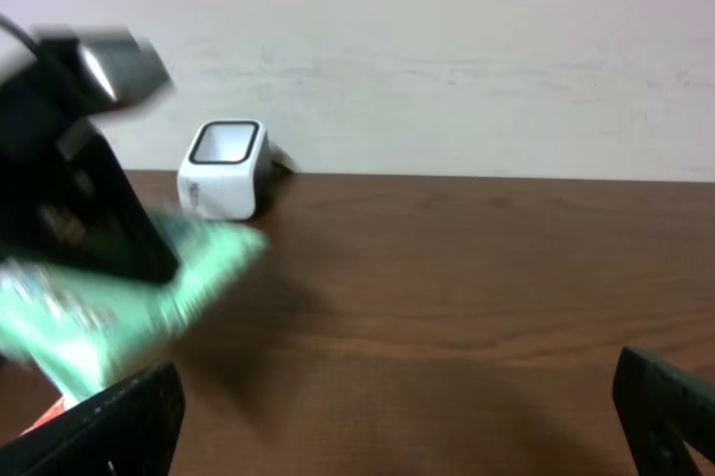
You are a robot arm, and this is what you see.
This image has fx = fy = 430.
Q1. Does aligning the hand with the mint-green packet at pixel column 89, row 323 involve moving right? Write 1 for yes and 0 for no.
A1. 0

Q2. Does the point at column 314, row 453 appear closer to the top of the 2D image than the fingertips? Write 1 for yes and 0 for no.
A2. 0

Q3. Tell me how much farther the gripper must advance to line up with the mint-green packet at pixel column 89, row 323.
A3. 0.075 m

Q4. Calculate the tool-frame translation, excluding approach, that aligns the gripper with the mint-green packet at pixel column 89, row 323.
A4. left 0.127 m / down 0.037 m

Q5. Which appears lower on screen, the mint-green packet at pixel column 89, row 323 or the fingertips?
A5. the fingertips

